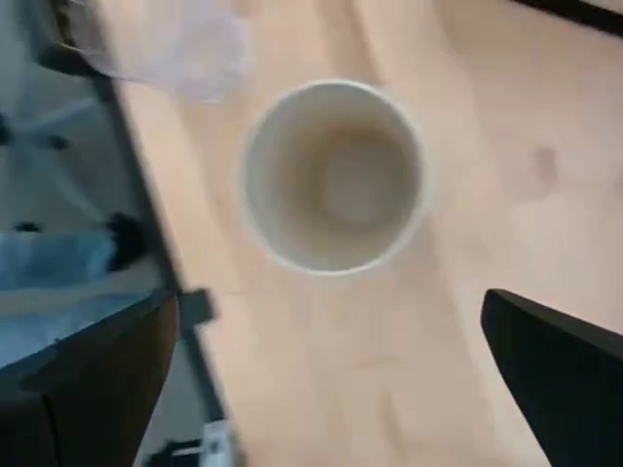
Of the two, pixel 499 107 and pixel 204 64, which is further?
pixel 204 64

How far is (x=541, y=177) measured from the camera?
24.8cm

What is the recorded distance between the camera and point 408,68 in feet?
0.86

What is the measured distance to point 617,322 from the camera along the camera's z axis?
0.24 metres

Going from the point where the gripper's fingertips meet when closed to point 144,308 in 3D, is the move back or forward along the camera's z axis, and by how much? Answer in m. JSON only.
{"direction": "back", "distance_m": 0.020}

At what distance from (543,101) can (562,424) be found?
0.21m

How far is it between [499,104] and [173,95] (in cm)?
21.9

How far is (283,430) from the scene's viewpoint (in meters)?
0.31

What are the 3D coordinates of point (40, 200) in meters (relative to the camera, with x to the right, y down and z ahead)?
(-0.881, -0.108, 1.310)

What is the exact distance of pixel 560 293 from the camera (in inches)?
9.91

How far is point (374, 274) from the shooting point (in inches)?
10.99

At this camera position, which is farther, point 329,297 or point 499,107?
point 329,297

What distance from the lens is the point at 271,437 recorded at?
1.025ft

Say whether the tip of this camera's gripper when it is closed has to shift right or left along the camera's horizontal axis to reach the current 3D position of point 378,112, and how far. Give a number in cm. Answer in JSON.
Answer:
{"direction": "right", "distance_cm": 2.4}

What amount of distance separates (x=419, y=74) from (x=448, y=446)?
0.24 m

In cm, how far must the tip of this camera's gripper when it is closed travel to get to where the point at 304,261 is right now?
7.3

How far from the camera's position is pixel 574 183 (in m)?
0.24

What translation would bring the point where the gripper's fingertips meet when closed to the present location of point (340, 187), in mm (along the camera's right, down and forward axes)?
(14, -50, 170)

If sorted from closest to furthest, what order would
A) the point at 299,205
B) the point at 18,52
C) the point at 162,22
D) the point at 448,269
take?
the point at 299,205
the point at 448,269
the point at 162,22
the point at 18,52

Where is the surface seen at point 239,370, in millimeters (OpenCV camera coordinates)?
(-55, 104, 314)

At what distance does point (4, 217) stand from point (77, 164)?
0.35 metres

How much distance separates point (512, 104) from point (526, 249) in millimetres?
85

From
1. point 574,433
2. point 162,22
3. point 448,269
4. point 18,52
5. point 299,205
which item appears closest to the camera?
point 574,433

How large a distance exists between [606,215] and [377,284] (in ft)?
0.44

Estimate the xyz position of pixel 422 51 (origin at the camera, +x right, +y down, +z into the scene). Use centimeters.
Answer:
(6.7, -11.0, 25.8)

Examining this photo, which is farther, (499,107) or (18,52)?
(18,52)

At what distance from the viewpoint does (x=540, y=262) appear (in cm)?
25.3
